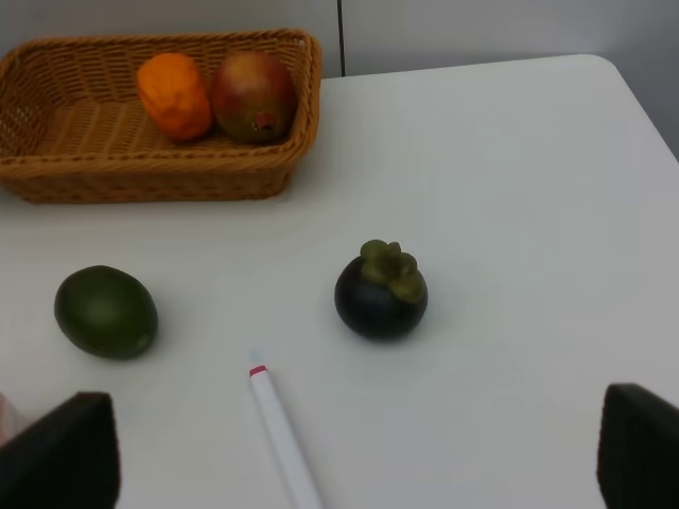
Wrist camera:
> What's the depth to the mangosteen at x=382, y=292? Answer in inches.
15.8
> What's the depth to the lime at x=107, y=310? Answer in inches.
16.0
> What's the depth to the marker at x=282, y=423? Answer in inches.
15.2
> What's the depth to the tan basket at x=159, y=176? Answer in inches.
19.8
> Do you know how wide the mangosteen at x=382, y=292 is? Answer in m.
0.060
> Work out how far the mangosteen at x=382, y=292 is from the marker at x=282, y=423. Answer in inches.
4.0
